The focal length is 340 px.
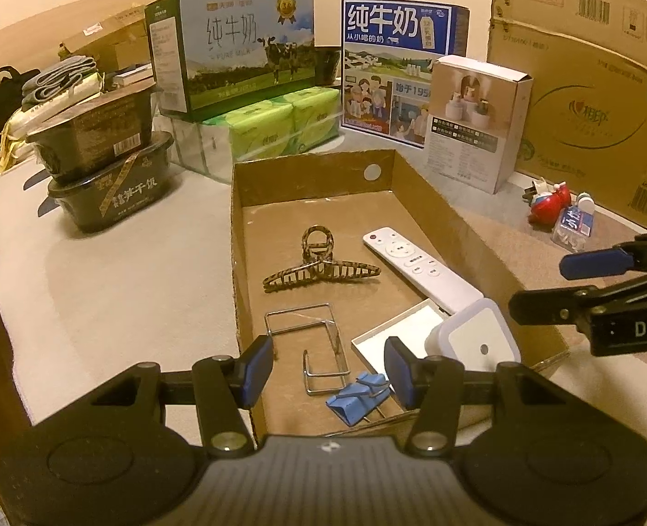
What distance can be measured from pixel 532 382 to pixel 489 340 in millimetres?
148

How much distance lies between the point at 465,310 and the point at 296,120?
414 mm

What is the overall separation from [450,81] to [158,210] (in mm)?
453

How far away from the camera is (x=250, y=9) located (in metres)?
0.402

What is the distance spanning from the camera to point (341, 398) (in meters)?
0.224

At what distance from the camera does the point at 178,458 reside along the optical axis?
5.2 centimetres

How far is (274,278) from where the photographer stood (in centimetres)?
30.6

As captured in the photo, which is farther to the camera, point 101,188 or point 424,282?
point 101,188

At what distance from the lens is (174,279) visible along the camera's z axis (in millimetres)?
333

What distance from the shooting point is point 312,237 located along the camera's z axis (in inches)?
14.88

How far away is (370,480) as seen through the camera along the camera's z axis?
0.050m

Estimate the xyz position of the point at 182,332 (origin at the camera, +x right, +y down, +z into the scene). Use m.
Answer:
(-0.126, 0.062, 0.282)

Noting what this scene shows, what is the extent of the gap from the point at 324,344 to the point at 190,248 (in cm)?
20.2

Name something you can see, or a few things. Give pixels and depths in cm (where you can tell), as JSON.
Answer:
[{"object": "flat white panel", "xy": [409, 327], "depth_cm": 28.2}, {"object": "white remote", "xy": [412, 267], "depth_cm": 31.8}, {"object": "blue binder clip", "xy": [357, 395], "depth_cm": 22.2}, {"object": "white square night light", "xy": [476, 336], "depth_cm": 21.3}, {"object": "wire rack", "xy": [337, 344]}, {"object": "shallow cardboard box", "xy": [311, 170], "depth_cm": 41.7}]

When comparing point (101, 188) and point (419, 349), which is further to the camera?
point (101, 188)

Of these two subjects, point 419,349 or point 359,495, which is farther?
point 419,349

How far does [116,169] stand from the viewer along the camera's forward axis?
14.76 inches

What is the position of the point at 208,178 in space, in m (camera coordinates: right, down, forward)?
(-0.179, -0.130, 0.501)
